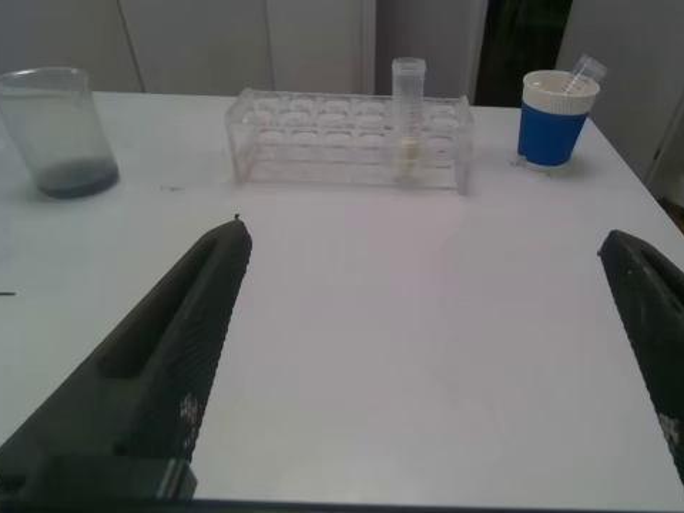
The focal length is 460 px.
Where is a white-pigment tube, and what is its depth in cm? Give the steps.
Location: (408, 121)
Edges: (408, 57), (408, 178)
Apparent span = 178 - 57 = 121 px
Physical span ≈ 11.5 cm
Distance = focal length * physical span / apparent span = 460 * 11.5 / 121 = 43.7 cm
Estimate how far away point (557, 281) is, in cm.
37.5
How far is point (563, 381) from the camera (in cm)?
30.1
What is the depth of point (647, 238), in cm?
42.1
